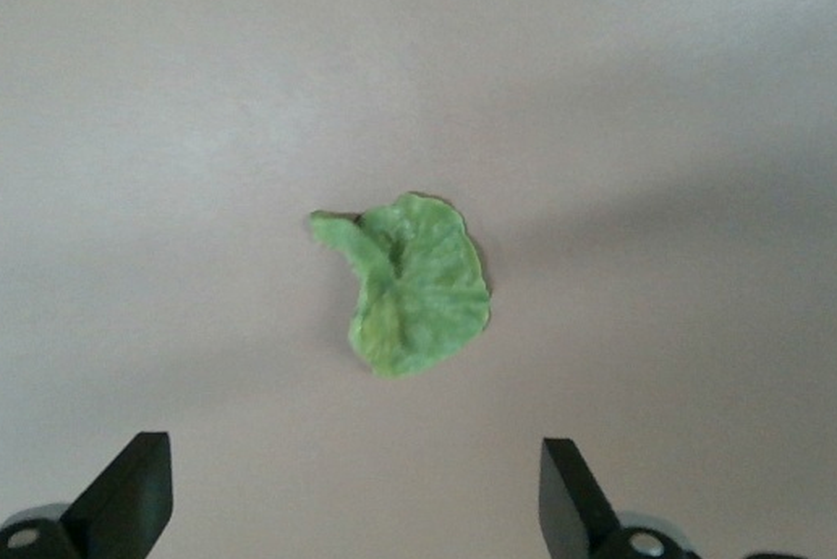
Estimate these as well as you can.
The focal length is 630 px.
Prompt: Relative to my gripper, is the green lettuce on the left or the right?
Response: Right.

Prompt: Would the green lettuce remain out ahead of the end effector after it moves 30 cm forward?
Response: No.

